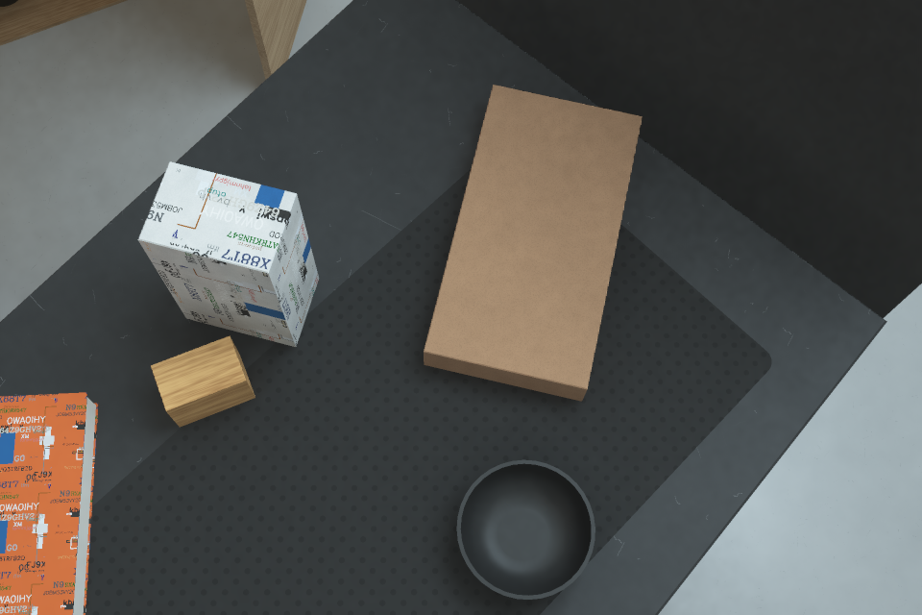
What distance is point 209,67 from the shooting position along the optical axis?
2074 millimetres

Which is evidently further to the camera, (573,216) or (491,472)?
(573,216)

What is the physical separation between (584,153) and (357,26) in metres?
0.250

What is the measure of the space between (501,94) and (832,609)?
117.3 cm

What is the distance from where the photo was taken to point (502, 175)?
92.5cm

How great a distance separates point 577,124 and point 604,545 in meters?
0.351

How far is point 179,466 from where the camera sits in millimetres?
869

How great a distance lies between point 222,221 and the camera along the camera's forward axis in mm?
768

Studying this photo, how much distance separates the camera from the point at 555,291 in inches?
35.01

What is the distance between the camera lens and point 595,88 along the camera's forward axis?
1170 millimetres

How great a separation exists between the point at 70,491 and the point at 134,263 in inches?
7.93

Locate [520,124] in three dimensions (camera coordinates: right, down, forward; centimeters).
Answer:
(5.0, -15.6, 94.2)

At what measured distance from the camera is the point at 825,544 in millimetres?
1786

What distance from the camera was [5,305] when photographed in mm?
1900

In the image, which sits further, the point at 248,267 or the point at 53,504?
the point at 53,504

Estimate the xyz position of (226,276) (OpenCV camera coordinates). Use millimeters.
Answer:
(-166, -22, 785)

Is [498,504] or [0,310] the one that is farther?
[0,310]
